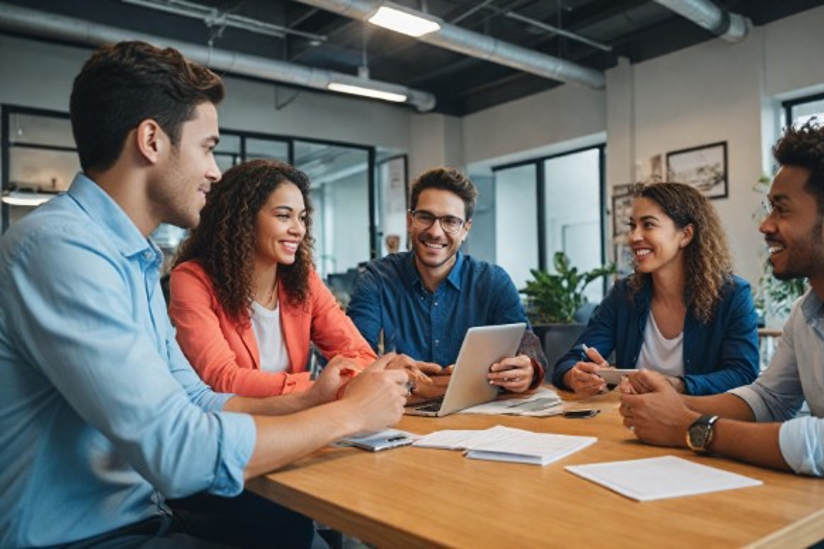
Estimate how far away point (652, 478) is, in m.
1.182
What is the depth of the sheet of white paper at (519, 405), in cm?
196.3
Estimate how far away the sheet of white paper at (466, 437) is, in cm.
152.5
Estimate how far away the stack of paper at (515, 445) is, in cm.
145.0
